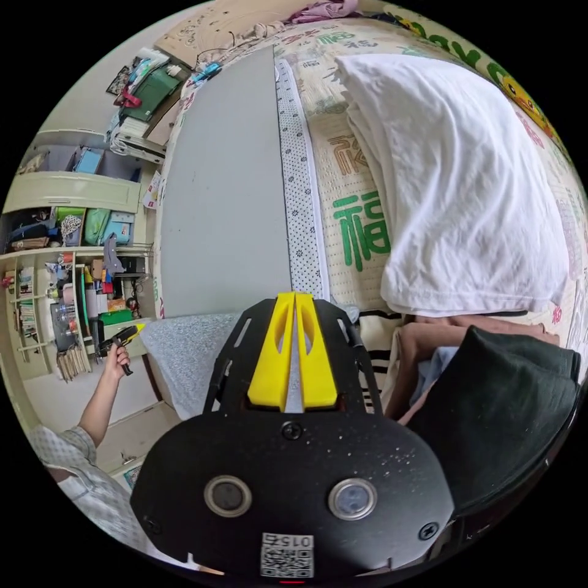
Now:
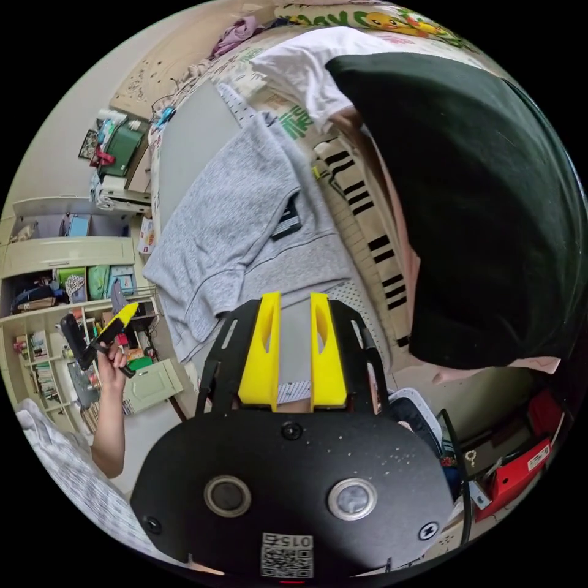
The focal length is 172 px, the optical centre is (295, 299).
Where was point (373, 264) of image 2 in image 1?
hidden
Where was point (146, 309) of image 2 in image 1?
[137, 264]
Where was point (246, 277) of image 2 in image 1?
hidden
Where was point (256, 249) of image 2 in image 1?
hidden
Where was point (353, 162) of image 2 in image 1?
[385, 366]
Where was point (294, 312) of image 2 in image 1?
hidden
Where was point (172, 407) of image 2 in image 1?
[142, 361]
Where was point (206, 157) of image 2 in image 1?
[228, 187]
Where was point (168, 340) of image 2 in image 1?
[153, 302]
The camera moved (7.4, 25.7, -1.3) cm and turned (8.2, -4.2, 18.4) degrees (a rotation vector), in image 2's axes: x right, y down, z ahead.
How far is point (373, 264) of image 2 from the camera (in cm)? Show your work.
Same point in image 1: hidden, so can't triangulate
Depth by eye ≈ 22.8 cm
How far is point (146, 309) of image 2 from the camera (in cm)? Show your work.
Same point in image 1: (137, 264)
Lens distortion: too large to triangulate
Depth by eye ≈ 147.3 cm
